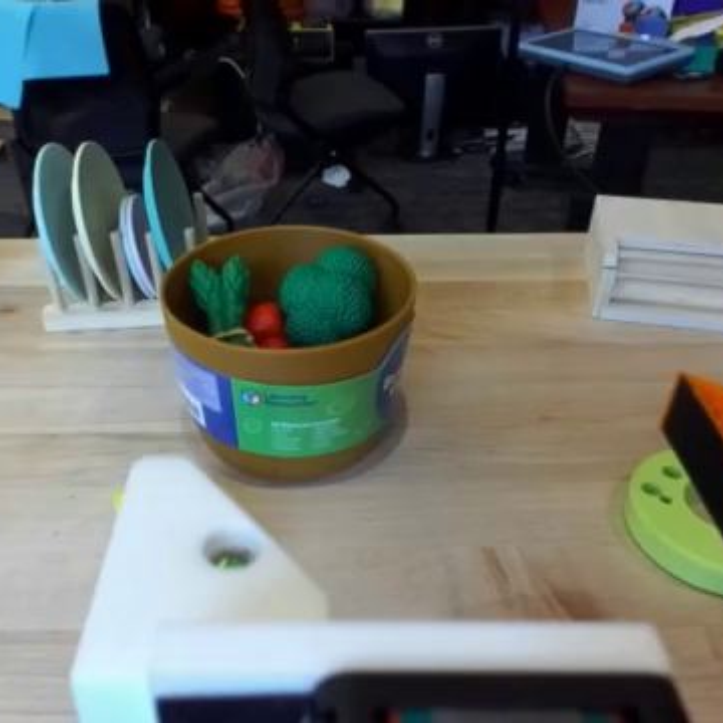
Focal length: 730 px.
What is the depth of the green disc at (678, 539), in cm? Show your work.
True size: about 7.0 cm
Endpoints: (637, 466), (708, 592)
Size in pixels = sqrt((708 - 637)^2 + (592 - 466)^2) = 145 px
Depth = focal length * true size / size in pixels = 730 * 7.0 / 145 = 35.2 cm
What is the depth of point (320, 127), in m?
2.362
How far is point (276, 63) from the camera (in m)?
2.277
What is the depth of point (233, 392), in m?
0.365
